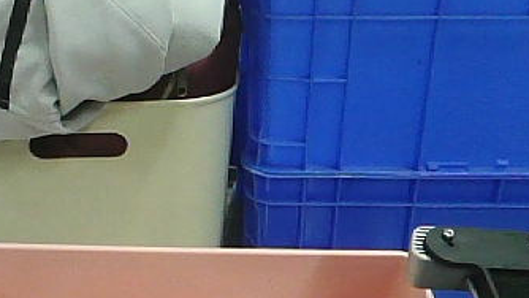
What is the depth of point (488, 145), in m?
0.640
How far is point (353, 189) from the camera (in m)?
0.653
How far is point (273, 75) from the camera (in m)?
0.615
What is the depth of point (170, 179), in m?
0.635
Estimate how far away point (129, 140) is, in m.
0.619
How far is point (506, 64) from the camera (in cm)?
61.2
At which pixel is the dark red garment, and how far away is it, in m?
(217, 75), 0.638 m
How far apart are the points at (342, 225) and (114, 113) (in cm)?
21.9
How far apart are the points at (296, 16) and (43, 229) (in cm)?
26.7
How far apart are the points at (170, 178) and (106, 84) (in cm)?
13.2
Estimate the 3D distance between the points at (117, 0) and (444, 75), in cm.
27.0
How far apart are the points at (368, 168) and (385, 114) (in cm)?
4.6
